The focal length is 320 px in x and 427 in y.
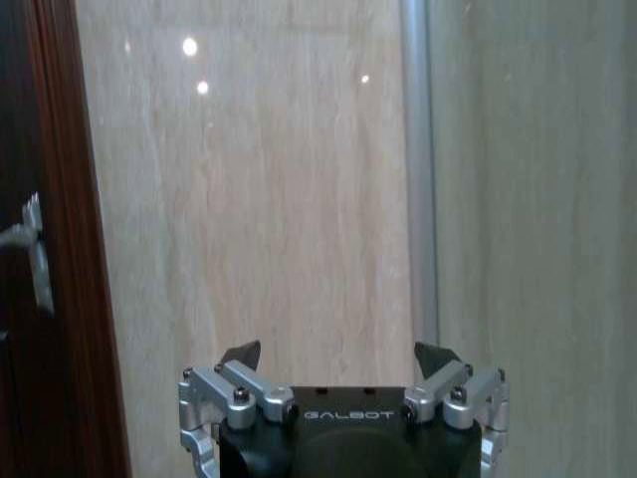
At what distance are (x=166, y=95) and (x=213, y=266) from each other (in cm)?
19.7

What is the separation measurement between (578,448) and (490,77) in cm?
59.4

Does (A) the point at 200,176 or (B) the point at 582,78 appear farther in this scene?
(B) the point at 582,78

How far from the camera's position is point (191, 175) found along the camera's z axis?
474 mm

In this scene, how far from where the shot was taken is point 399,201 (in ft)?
1.793

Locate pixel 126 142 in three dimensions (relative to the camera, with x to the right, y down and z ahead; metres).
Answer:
(-0.278, -0.106, 0.454)

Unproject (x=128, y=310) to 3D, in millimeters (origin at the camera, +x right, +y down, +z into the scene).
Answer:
(-281, 73, 463)

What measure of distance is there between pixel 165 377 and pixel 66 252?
0.184 meters

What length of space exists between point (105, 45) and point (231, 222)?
0.248 meters

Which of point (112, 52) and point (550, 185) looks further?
point (550, 185)

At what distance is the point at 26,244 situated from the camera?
1.607ft

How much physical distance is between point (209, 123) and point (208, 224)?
0.111 m

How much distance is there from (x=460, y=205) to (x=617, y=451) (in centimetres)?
56.1

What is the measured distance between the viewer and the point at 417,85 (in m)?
0.518

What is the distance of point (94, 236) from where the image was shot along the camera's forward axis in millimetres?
435

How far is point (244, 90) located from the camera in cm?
48.6

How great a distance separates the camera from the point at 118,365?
464 mm

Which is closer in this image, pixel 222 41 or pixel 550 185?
pixel 222 41

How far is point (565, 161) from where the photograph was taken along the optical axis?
1.990ft

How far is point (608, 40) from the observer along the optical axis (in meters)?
0.614

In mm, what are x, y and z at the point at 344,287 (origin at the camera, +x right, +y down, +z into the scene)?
(35, 55, 533)
